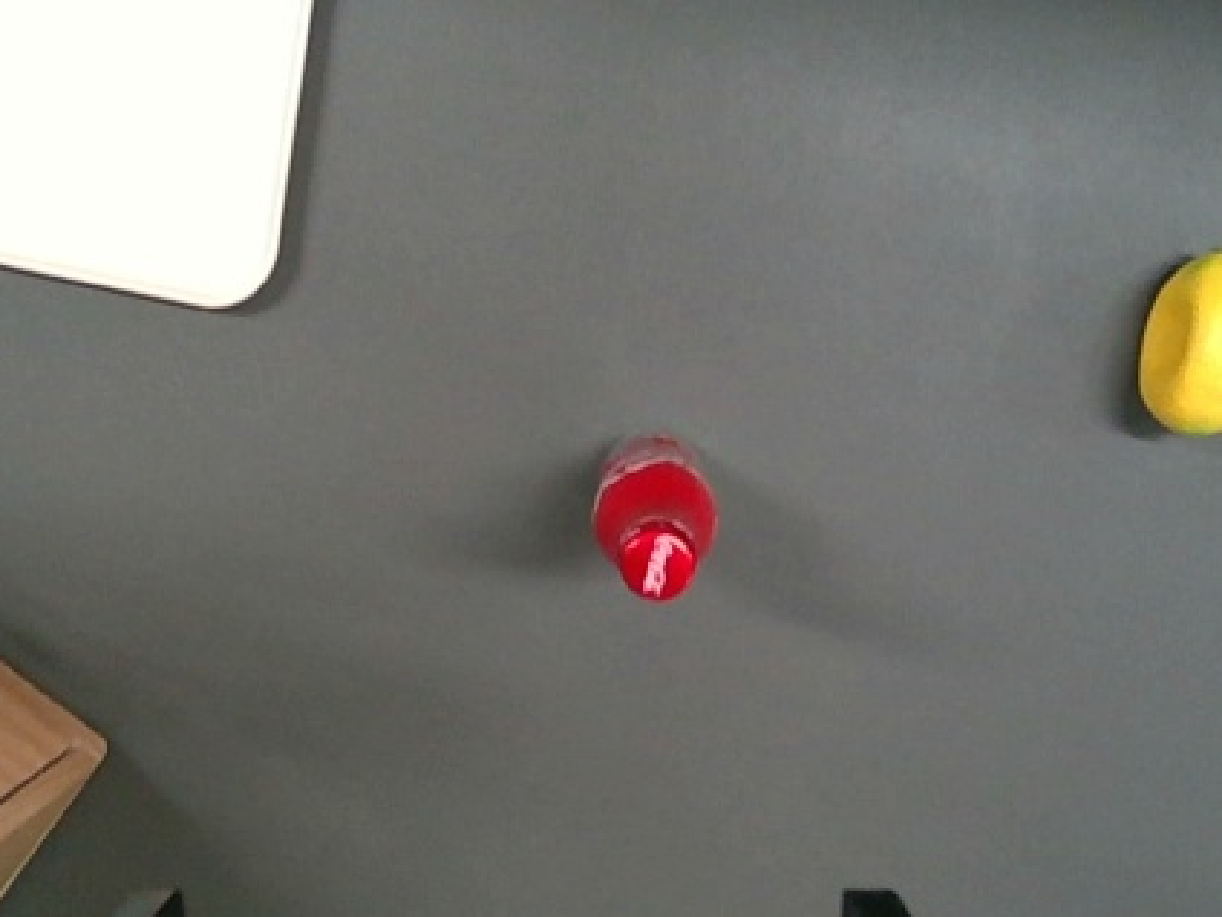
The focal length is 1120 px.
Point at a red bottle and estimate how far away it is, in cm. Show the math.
Position in the image: (655, 503)
Endpoints: (595, 519), (716, 519)
Size in pixels = 716 - 595 = 121 px
True size ≈ 4.9 cm
Depth = focal length × true size / size in pixels = 1120 × 4.9 / 121 = 45.4 cm
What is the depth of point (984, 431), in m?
0.567
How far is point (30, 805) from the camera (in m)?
0.548
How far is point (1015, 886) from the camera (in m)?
0.621
